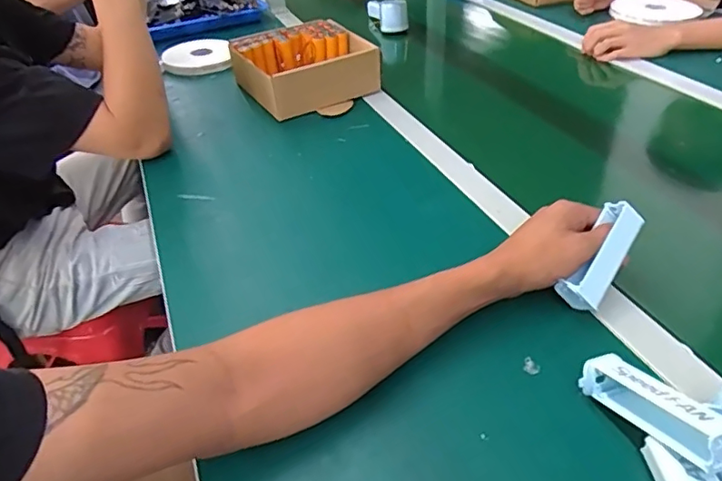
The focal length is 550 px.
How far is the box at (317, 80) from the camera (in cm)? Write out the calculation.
Edge pixels: (235, 80), (380, 59)
Physical size ≈ 23.9 cm
Size in the image = √((380 − 235)² + (80 − 59)²) = 147 px
Depth = focal length × physical size / size in the image = 550 × 23.9 / 147 = 89.4 cm
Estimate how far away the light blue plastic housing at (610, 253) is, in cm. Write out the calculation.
Edge pixels: (631, 206), (570, 306)
Physical size ≈ 10.6 cm
Size in the image = √((631 − 570)² + (306 − 206)²) = 117 px
Depth = focal length × physical size / size in the image = 550 × 10.6 / 117 = 49.8 cm
